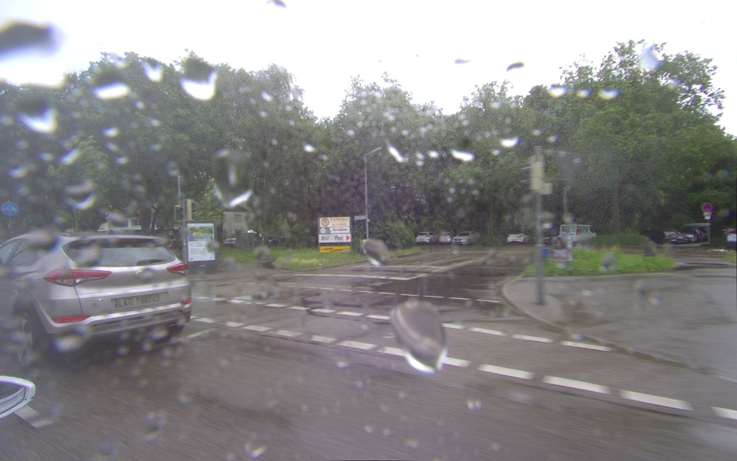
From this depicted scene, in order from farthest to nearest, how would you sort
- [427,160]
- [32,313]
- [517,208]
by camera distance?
1. [517,208]
2. [427,160]
3. [32,313]

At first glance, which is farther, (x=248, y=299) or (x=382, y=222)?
(x=382, y=222)

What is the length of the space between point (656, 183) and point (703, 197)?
23.1 feet

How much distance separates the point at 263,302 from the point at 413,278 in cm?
633

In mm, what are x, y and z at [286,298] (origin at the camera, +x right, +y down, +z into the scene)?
(-2136, 1508, 9724)

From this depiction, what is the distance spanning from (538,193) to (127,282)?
774 centimetres

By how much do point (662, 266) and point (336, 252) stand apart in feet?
58.3

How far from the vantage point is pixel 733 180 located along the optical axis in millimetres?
25560

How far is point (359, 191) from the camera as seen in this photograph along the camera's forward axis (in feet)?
107

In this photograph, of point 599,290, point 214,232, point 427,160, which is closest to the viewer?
point 599,290

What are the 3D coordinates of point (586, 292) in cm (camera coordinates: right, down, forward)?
(548, 132, 950)

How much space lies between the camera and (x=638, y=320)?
6815 millimetres

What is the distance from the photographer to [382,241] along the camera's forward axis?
31343mm

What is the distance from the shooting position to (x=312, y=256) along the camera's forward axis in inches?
928

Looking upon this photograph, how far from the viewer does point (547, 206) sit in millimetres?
52290

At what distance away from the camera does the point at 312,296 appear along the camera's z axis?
33.3 feet

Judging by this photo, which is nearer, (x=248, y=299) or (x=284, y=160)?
(x=248, y=299)

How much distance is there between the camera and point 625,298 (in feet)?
28.1

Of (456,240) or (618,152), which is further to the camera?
(456,240)

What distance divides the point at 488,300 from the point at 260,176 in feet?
118

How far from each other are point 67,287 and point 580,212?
171 ft

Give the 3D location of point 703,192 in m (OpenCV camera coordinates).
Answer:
(24.58, -3.20, 27.71)

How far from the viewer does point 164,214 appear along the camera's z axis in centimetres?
2766
